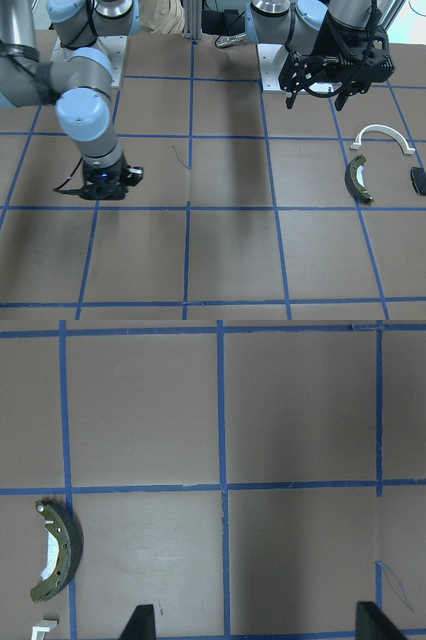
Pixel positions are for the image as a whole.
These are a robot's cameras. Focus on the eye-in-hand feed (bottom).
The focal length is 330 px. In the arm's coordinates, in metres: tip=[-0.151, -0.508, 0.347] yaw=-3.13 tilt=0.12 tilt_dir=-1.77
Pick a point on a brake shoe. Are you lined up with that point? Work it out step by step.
Brake shoe: pixel (58, 551)
Going straight down, the gripper lands at: (232, 530)
Error right in the picture ≈ -0.264 m
Error up in the picture ≈ -0.023 m
Picture right, in the arm's axes = (cos(yaw), sin(yaw)) = (cos(-3.13), sin(-3.13)) = (-1.000, -0.012)
Picture up, in the arm's axes = (-sin(yaw), cos(yaw)) = (0.012, -1.000)
Move = error right × picture right + error up × picture up = -0.264 × (-1.000, -0.012) + (-0.023) × (0.012, -1.000) = (0.264, 0.026) m
Goal = tip + move = (-0.151, -0.508) + (0.264, 0.026) = (0.113, -0.482) m
Length of the move = √(0.264² + 0.026²) = 0.265 m
Lined up (within 0.02 m)? 0.265 ≥ 0.02, so no
